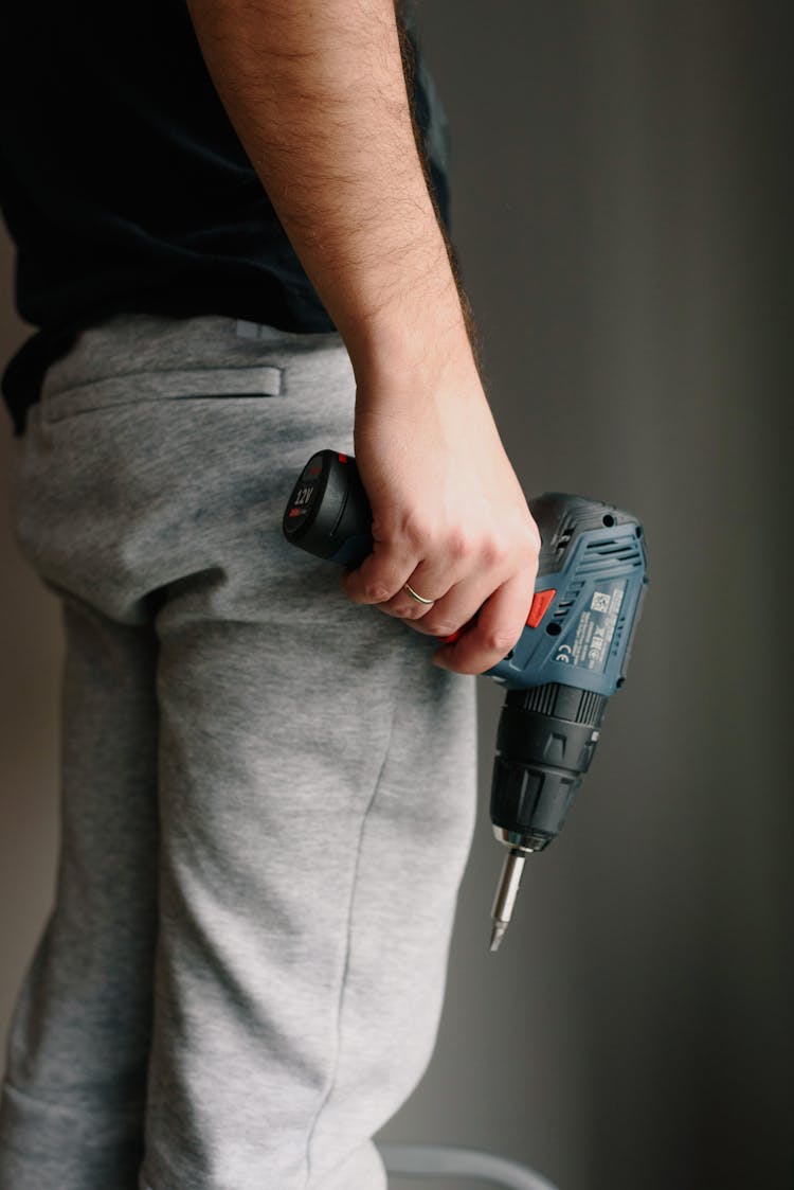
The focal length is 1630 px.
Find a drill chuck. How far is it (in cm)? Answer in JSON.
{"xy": [541, 761], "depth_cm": 85.4}
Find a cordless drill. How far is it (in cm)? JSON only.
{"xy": [543, 650], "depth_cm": 84.2}
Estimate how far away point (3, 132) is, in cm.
88.9
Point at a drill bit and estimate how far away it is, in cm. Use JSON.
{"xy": [506, 893], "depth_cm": 89.9}
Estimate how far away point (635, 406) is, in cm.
118.8
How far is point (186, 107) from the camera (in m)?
0.817
